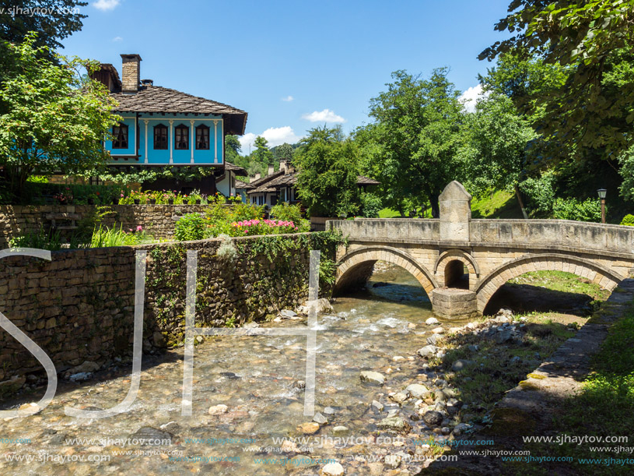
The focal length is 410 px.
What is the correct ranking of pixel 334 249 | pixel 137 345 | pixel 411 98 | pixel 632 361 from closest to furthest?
1. pixel 632 361
2. pixel 137 345
3. pixel 334 249
4. pixel 411 98

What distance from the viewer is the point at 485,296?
14.8 meters

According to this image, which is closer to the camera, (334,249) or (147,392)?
(147,392)

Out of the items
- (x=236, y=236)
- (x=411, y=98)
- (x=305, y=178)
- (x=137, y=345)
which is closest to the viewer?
(x=137, y=345)

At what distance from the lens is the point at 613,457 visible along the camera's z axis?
8.97 feet

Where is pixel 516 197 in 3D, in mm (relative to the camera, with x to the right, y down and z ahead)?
(16049, -3260, 32658)

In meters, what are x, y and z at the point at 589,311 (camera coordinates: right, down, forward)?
(9.37, 2.51, 13.91)

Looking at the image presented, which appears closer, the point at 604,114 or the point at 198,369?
the point at 604,114

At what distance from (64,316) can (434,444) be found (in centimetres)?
747

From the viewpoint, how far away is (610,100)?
15.3ft

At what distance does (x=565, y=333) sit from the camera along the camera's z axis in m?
10.7

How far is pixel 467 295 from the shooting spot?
14825 mm

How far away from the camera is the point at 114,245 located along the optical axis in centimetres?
1019

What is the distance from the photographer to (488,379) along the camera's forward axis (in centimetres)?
814

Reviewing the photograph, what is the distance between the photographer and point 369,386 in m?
8.72

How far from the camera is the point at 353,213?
73.1 ft

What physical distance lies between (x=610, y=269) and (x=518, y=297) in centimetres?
558

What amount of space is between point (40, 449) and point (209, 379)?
11.2 feet

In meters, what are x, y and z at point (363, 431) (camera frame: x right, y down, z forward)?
(0.77, 3.19, 6.71)

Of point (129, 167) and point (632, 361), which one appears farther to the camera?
point (129, 167)

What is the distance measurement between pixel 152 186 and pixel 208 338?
12.3 metres

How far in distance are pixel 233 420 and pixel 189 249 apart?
5.50 m

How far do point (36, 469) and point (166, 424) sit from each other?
70.7 inches
